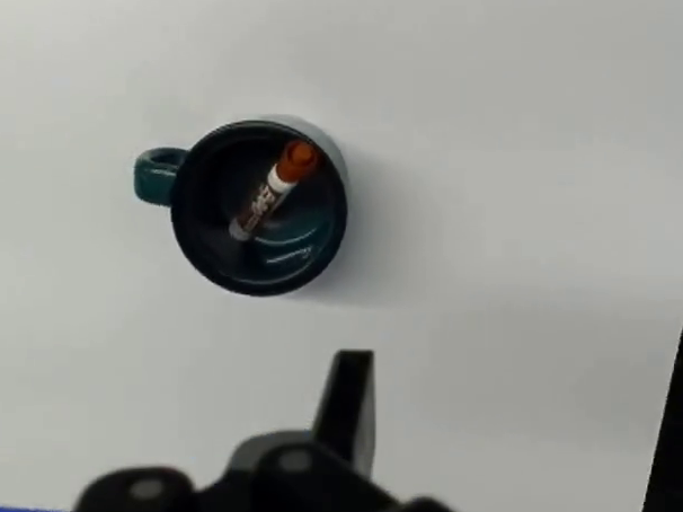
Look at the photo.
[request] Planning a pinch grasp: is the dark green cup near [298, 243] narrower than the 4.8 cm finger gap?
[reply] No.
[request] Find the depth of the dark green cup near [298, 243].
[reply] Around 55.8 cm.
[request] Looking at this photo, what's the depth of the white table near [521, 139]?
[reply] Around 57.6 cm.
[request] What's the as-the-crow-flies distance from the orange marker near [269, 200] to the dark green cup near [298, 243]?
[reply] Around 6.2 cm.
